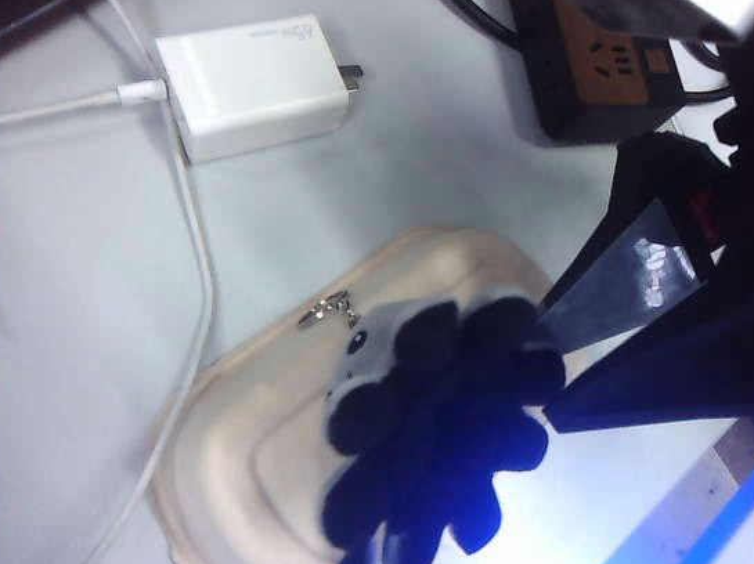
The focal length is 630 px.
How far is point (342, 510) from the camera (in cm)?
16.6
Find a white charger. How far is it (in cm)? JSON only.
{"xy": [263, 85], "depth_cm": 25.5}
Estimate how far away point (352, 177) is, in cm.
29.3
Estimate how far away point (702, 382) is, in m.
0.166
